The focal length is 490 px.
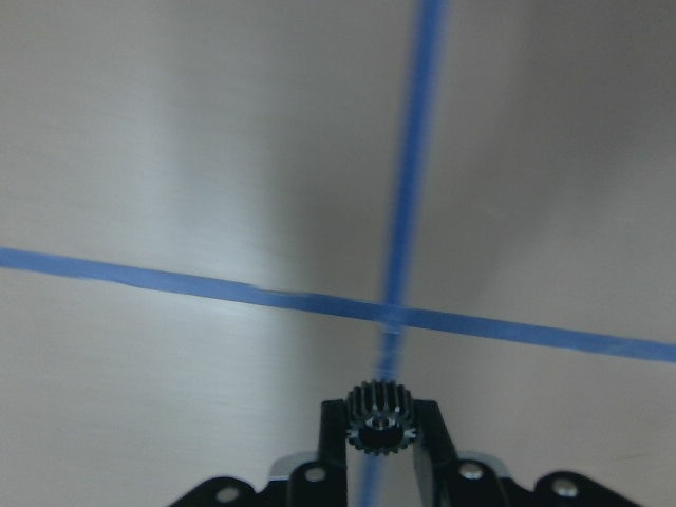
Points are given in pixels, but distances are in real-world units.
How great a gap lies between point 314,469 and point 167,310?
142 mm

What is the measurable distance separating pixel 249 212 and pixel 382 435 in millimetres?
114

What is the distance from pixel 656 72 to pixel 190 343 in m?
0.228

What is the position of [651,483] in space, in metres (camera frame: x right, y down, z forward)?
(0.163, 0.119, 0.255)

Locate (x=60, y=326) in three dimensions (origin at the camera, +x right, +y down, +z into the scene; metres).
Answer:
(-0.136, 0.035, 0.238)

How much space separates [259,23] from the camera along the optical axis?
0.183 metres

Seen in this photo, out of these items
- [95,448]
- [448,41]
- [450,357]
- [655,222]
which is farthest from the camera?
[95,448]

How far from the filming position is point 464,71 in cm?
18.6

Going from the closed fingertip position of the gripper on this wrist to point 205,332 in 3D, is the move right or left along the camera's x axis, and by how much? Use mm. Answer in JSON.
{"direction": "left", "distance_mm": 77}

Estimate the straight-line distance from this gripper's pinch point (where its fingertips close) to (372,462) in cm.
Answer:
4.3

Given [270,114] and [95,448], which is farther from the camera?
[95,448]

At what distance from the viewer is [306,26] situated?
18.3cm

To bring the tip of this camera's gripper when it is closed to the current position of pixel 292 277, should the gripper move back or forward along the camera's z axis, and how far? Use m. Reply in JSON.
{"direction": "forward", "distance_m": 0.062}

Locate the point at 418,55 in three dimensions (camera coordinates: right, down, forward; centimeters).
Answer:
(2.9, -7.5, 18.4)

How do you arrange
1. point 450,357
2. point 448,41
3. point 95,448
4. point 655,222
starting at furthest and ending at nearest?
point 95,448 → point 450,357 → point 655,222 → point 448,41

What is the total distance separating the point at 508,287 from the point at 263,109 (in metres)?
0.130

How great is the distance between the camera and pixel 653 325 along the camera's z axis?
0.726 feet

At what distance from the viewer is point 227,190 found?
208 mm

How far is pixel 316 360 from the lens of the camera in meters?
0.238

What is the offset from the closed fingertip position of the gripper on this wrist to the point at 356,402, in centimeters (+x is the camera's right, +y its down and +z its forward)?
(-0.8, -1.4, -1.4)

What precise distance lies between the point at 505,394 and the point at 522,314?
45 mm

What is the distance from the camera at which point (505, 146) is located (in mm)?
195

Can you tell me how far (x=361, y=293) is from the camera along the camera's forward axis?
0.223 meters

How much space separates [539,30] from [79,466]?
311 mm

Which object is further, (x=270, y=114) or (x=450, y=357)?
(x=450, y=357)

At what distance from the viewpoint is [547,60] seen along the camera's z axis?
0.183 metres
